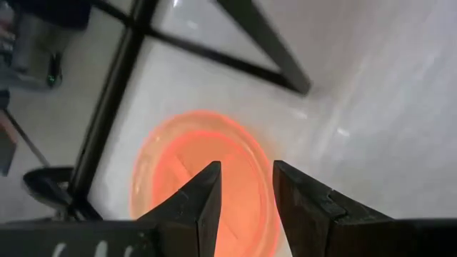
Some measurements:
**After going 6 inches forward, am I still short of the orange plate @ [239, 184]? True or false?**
False

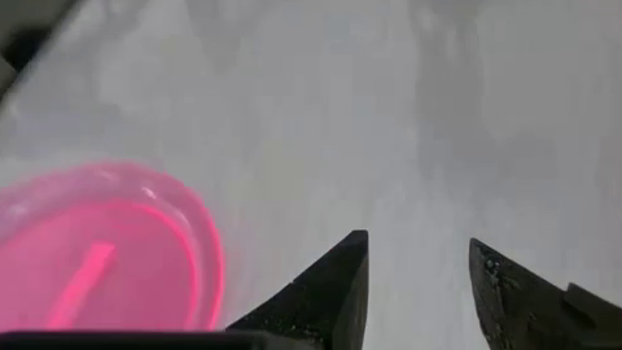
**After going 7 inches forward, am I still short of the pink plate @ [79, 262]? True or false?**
False

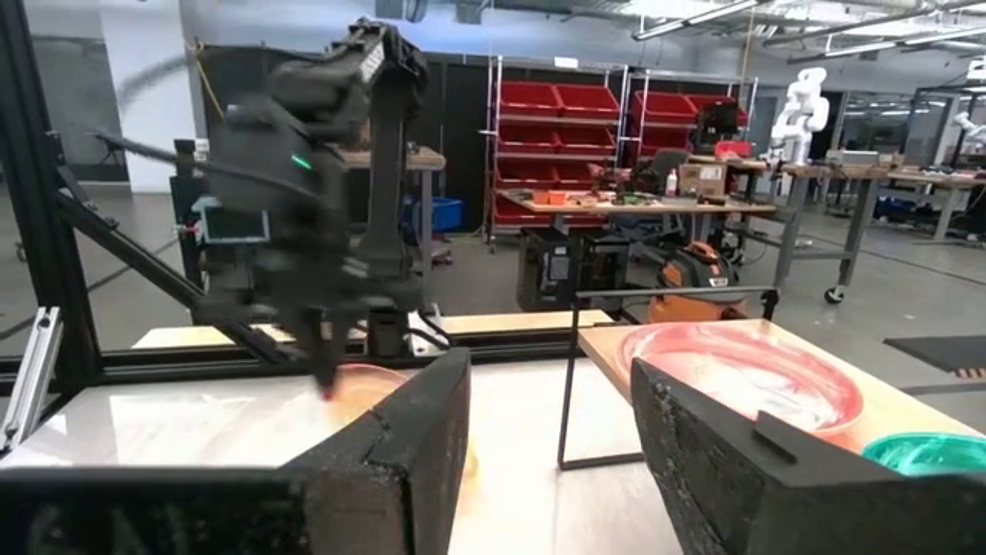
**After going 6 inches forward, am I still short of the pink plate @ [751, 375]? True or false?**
True

